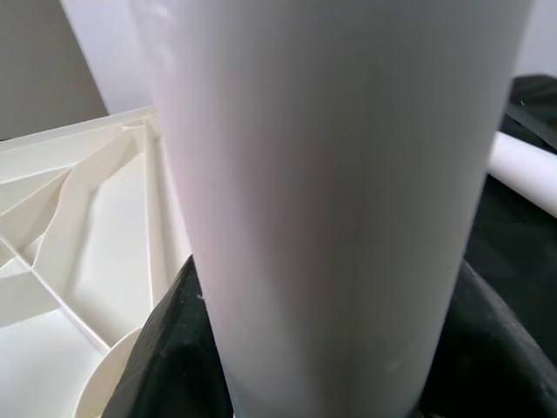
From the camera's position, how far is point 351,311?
60 mm

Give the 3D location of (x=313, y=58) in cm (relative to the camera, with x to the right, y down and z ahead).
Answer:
(0.5, -1.9, 4.6)

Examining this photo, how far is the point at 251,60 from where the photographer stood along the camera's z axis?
0.046m

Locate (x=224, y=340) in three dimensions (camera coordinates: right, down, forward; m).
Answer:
(-0.009, 0.023, 0.061)

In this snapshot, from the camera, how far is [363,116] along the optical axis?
0.049 metres

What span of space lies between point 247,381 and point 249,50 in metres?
0.053

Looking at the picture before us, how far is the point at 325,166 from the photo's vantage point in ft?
0.170

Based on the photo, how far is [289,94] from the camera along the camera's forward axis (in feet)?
0.158

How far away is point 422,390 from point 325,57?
0.059 m

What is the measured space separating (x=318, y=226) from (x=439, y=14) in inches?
1.29

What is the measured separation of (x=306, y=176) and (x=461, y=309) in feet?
0.122

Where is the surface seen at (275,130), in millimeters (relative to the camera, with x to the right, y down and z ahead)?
(0, -11, 50)

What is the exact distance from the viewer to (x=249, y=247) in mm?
58

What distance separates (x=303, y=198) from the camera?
0.054 m

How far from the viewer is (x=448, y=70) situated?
0.157 feet

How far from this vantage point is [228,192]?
55mm

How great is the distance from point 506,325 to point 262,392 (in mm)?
43
